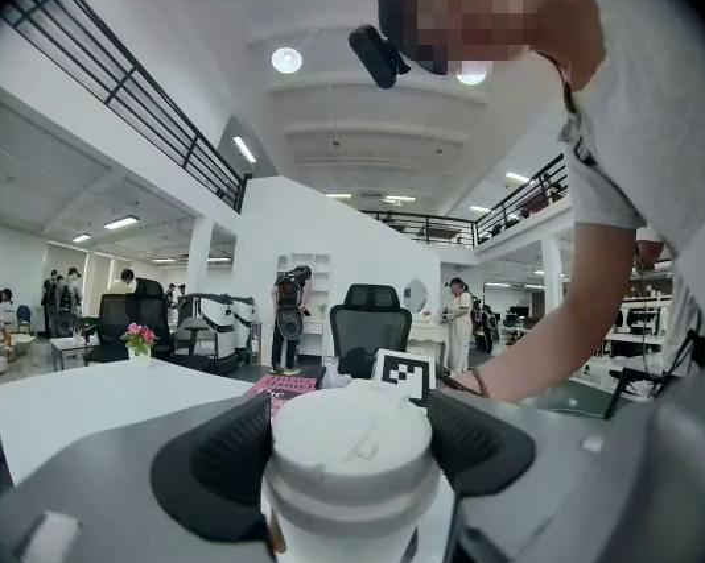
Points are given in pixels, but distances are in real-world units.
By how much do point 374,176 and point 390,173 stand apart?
0.957 ft

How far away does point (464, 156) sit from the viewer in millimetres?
2604

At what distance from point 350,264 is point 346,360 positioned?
2457 mm

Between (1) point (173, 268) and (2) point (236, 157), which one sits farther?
(1) point (173, 268)

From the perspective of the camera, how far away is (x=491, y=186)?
3.115m

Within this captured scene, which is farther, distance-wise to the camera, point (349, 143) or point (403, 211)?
point (403, 211)

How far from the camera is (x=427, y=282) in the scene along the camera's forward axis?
11.521ft

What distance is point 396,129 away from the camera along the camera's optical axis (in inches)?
94.87

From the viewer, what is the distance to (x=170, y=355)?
1148 mm

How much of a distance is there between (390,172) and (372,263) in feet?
5.439

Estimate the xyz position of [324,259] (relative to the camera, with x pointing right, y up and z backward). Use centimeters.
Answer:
(-48.8, 39.0, -340.4)

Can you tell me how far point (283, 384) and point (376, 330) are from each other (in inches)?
32.97

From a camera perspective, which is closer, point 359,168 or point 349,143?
point 349,143

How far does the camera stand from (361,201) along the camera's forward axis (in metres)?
4.215

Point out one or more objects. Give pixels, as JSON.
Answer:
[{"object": "white drink container", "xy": [351, 493]}]

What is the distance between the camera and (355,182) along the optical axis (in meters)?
3.667

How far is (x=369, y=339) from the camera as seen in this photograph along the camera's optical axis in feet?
3.892

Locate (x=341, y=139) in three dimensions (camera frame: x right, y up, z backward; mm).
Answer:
(-165, 2148, -2675)
